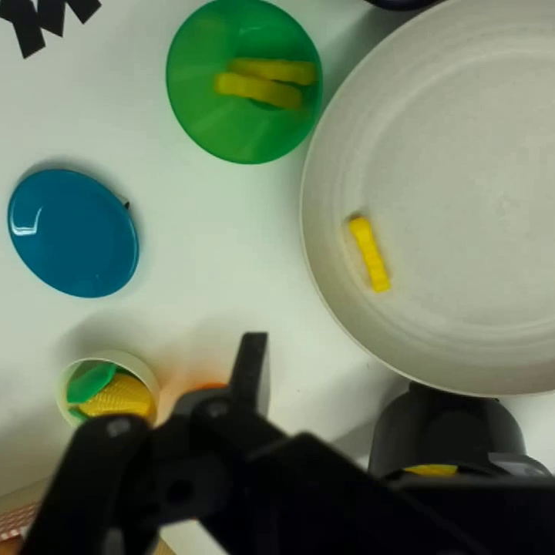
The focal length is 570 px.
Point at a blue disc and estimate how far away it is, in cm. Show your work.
Pixel: (75, 234)
Edges: (12, 193), (134, 274)
Apparent span = sqrt((134 - 12)**2 + (274 - 193)**2) = 146 px
Physical span ~ 9.9 cm
Distance = focal length * physical span / apparent span = 570 * 9.9 / 146 = 38.7 cm
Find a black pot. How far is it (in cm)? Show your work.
Pixel: (445, 425)
Edges: (374, 430), (519, 428)
Apparent span = sqrt((519 - 374)**2 + (430 - 428)**2) = 145 px
Physical span ~ 10.0 cm
Distance = focal length * physical span / apparent span = 570 * 10.0 / 145 = 39.3 cm
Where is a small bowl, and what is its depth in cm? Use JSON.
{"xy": [137, 365], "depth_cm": 42.3}
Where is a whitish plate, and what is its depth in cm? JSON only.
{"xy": [546, 193], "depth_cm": 34.6}
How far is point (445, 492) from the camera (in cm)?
9.4
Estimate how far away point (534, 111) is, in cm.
32.6
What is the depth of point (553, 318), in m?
0.380
